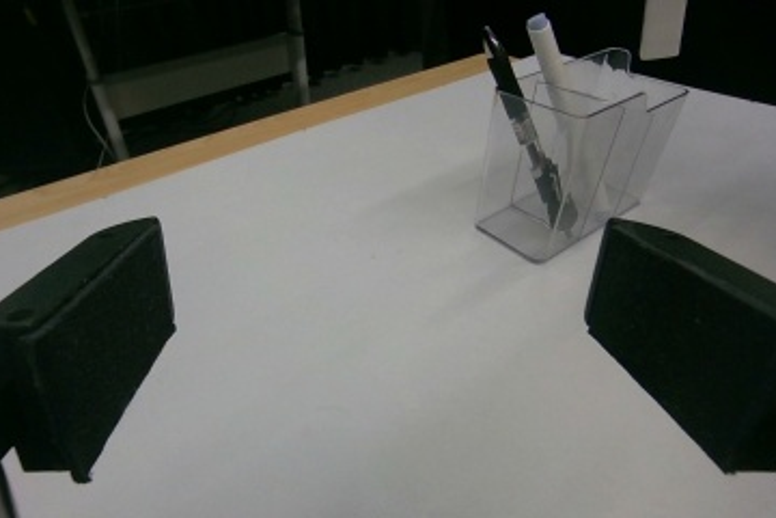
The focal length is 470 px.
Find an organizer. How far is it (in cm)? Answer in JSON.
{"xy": [602, 119], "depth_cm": 25.3}
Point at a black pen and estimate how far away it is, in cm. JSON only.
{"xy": [546, 175], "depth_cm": 27.6}
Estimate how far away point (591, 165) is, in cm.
27.4
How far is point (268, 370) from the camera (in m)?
0.252
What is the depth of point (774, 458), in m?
0.063
